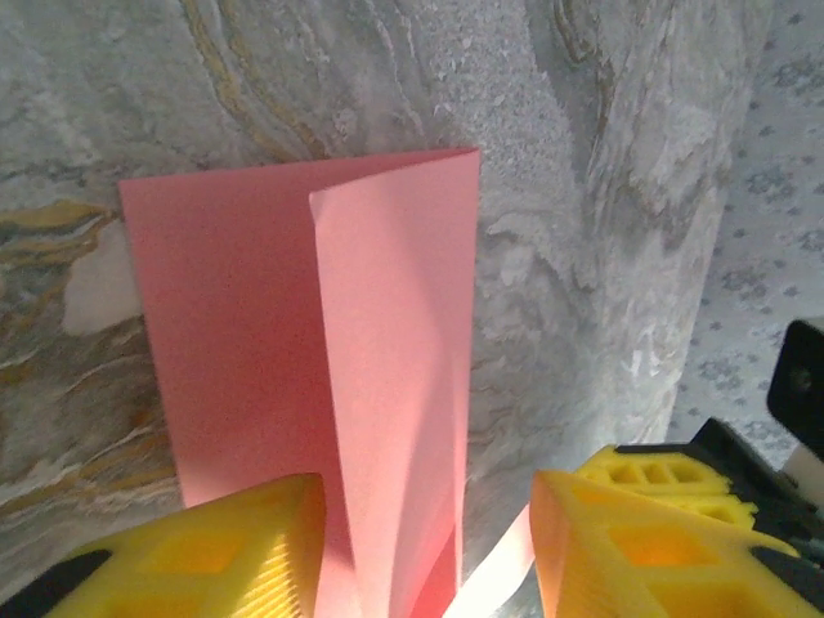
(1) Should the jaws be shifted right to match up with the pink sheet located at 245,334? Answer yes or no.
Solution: No.
